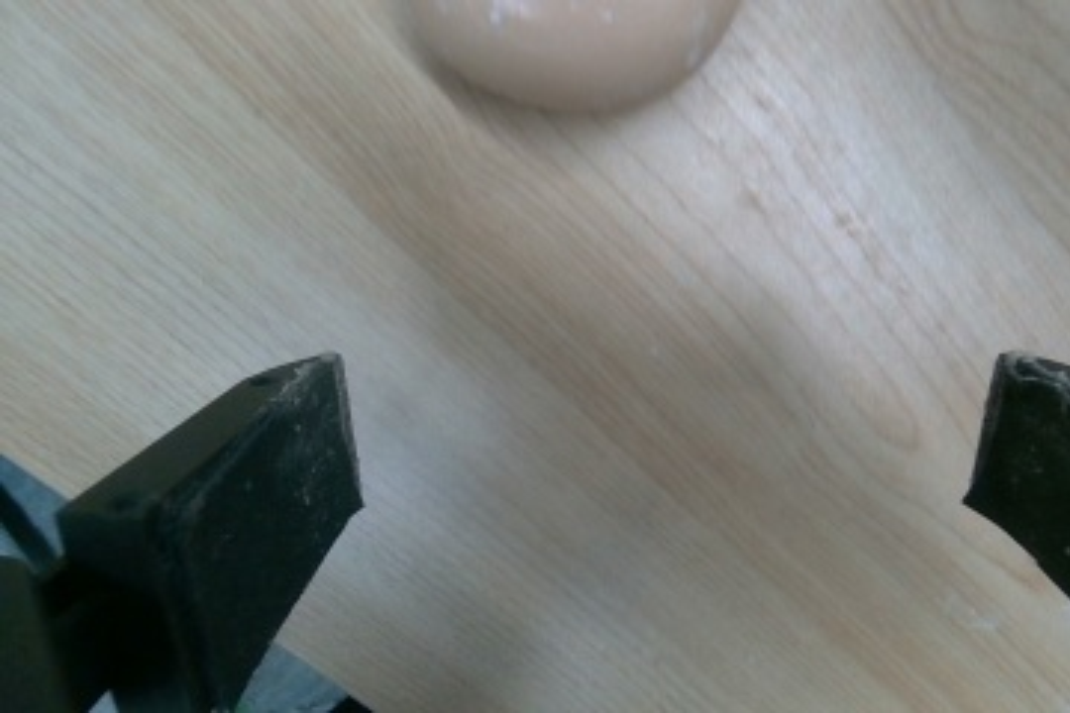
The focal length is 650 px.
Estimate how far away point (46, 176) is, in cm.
11.1
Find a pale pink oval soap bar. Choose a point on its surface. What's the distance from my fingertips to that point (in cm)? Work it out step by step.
Where the fingertips would meet: at (679, 405), depth ~ 11.2 cm
Pale pink oval soap bar: at (575, 54), depth ~ 11.3 cm
Ahead = object depth - fingertip depth = 11.3 - 11.2 = 0.1 cm
Right of the fingertips ~ -1.8 cm
Down from the fingertips ~ -6.2 cm
Straight-line distance = sqrt(ahead**2 + right**2 + down**2) = sqrt(0.1**2 + (-1.8)**2 + (-6.2)**2) = 6.5 cm
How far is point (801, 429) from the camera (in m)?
0.13
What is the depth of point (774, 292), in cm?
12.6
